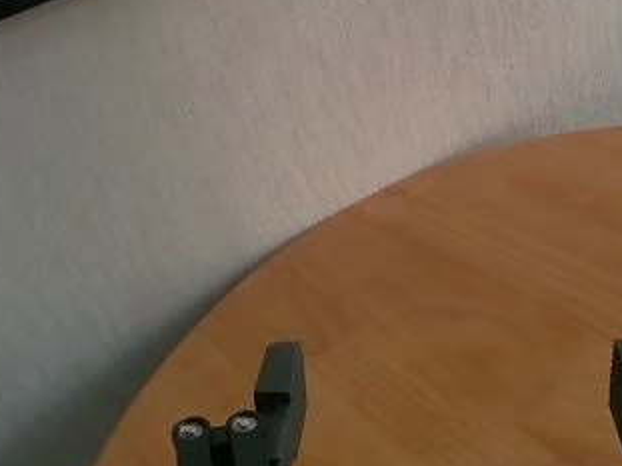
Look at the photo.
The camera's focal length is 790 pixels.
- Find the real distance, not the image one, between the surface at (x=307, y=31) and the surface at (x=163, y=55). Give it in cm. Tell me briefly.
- roughly 9.9 centimeters
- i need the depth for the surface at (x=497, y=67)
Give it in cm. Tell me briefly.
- 60.9 centimeters.
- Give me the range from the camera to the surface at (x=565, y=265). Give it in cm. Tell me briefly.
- Close to 49.5 centimeters.
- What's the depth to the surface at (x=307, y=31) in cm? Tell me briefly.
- Roughly 54.1 centimeters from the viewpoint.
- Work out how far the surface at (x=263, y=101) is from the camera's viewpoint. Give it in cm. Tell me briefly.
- Roughly 55.6 centimeters.
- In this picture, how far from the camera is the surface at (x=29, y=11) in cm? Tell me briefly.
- Maybe 47.5 centimeters.
